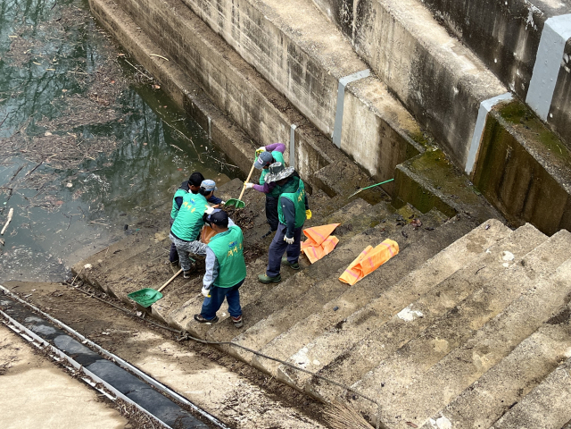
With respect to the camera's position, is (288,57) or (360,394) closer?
(360,394)

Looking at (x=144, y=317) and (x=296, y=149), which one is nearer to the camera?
(x=144, y=317)

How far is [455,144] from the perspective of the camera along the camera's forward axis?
7480 millimetres

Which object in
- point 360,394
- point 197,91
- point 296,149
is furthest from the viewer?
point 197,91

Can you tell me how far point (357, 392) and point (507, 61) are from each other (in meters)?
4.34

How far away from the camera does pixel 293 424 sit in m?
4.60

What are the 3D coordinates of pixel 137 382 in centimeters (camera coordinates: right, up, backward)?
(-122, -139, -509)

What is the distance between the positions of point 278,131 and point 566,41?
15.4 feet

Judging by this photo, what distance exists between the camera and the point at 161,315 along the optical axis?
6770 mm

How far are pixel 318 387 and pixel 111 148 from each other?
7.01m

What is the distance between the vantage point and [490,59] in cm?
722

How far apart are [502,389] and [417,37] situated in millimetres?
4632

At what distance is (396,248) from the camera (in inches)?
274

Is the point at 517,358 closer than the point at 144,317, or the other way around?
the point at 517,358

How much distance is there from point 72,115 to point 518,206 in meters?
7.87

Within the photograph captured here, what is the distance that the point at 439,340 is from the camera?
16.6 feet

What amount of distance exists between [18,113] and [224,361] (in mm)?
7510

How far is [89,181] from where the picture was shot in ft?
32.5

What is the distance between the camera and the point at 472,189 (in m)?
7.36

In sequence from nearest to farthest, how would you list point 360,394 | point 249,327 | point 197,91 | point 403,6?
point 360,394, point 249,327, point 403,6, point 197,91

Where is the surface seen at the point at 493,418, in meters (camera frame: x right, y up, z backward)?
(1.45, -1.42, -4.29)

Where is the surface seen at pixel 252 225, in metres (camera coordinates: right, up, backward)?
(-0.45, -0.15, -8.46)

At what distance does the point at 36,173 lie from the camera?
990 cm
